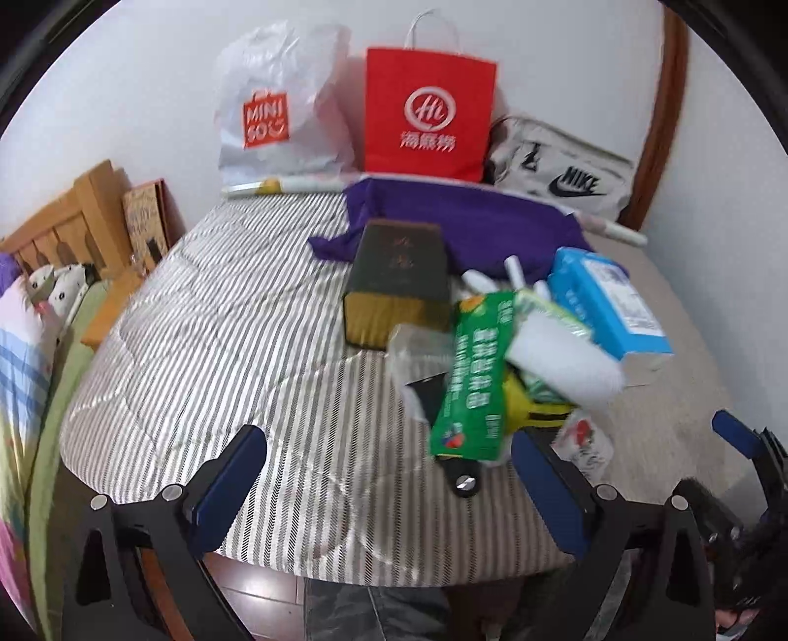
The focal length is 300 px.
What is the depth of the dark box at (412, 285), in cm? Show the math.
True size ≈ 7.8 cm
Opposite edges: (346, 285), (451, 285)
Size in the image = 451 - 346 = 105 px
Depth = focal length × true size / size in the image = 300 × 7.8 / 105 = 22.3 cm
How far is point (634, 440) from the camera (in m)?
0.203
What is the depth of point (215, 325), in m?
0.263
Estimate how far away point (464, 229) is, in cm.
40.4
